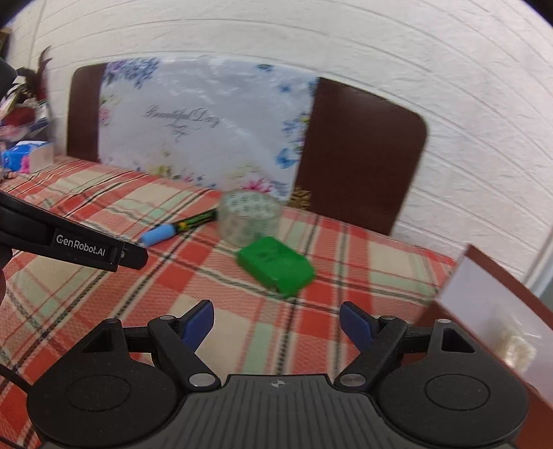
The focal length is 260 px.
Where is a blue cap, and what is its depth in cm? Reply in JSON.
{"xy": [173, 231], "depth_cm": 30.7}
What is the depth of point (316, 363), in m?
0.21
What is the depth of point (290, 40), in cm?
34.6
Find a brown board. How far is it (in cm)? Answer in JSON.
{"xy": [359, 155], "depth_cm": 40.8}
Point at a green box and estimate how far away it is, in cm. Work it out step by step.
Position in the image: (277, 264)
Edges: (245, 247), (306, 285)
Size in the image = sqrt((306 - 245)^2 + (285 - 247)^2) = 72 px
Actual size: about 8.3 cm
Distance = focal length * actual size / size in the image = 260 * 8.3 / 72 = 30.0 cm
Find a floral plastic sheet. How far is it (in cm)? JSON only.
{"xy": [207, 124], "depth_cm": 42.1}
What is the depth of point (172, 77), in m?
0.38
